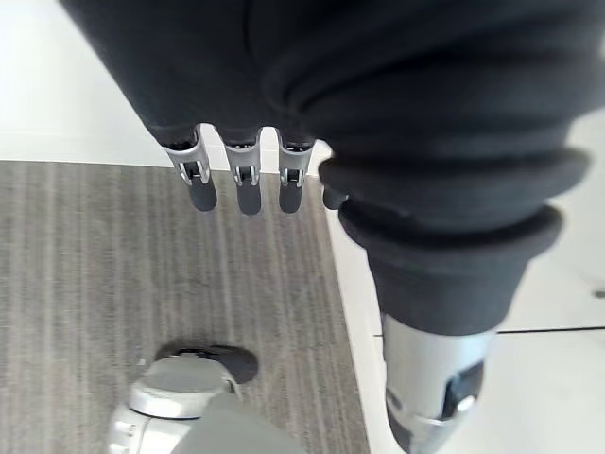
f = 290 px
Query: Which is the more distant of pixel (358, 25) and pixel (562, 268)? Use a full sentence.
Result: Of pixel (358, 25) and pixel (562, 268), the one sitting further away is pixel (562, 268).
Query: If you measured straight from pixel (192, 257) to pixel (50, 337) with a ruler, what would you get? Roughly is fine. Use a full sentence.
Result: Measured point to point, pixel (192, 257) and pixel (50, 337) are 24 cm apart.
Query: Who is nearer to the camera, pixel (50, 337) or pixel (277, 67)? Use a full sentence.
Result: Out of pixel (50, 337) and pixel (277, 67), closest to the camera is pixel (277, 67).
Query: Give me the depth of pixel (192, 257). Roughly is fine. Use a full sentence.
Result: Looking through the camera, pixel (192, 257) is about 55 cm away.
